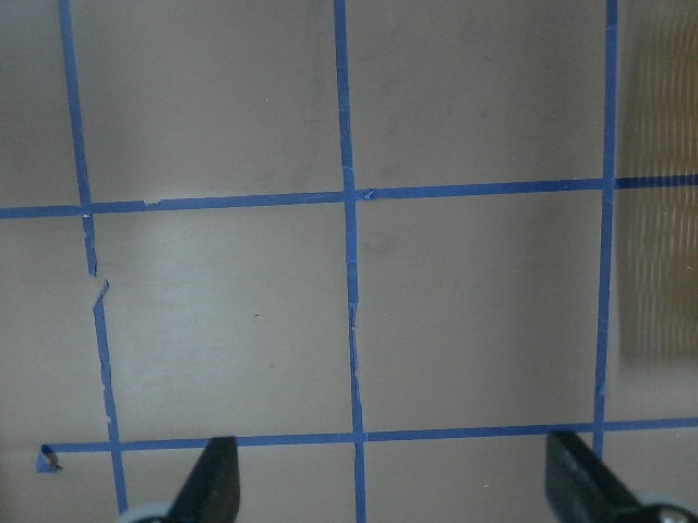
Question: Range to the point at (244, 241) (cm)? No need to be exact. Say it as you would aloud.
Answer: forty-seven centimetres

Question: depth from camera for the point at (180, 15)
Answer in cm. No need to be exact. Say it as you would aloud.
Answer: forty-four centimetres

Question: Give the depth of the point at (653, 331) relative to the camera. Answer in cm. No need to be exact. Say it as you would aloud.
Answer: forty-eight centimetres

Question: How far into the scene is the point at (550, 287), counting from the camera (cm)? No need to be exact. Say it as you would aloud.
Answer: forty-eight centimetres

